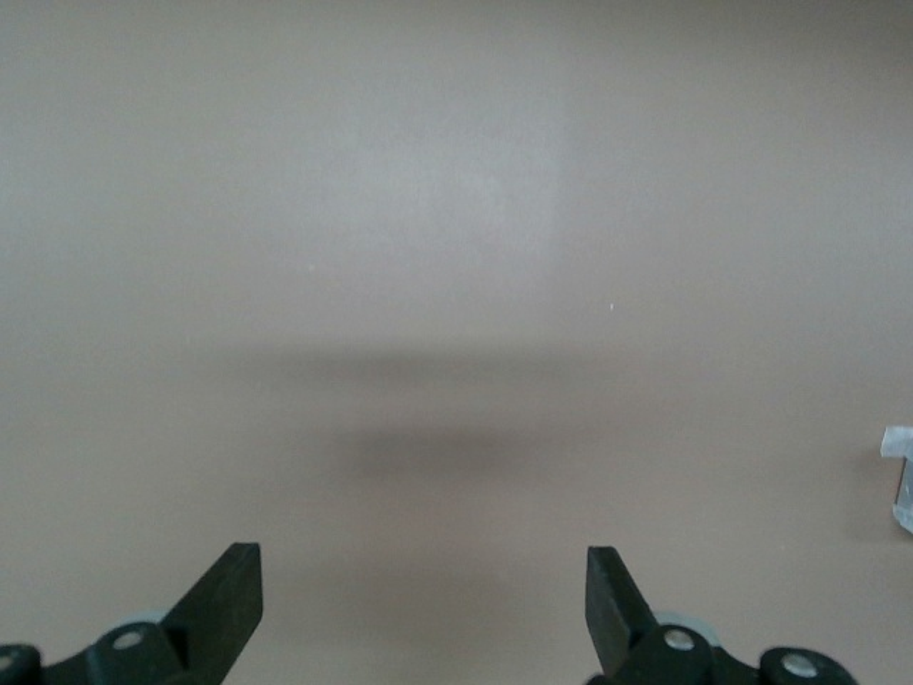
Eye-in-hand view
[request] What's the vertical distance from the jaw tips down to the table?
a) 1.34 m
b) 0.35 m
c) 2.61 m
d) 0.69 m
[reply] b
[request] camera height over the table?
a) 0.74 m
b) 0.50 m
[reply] b
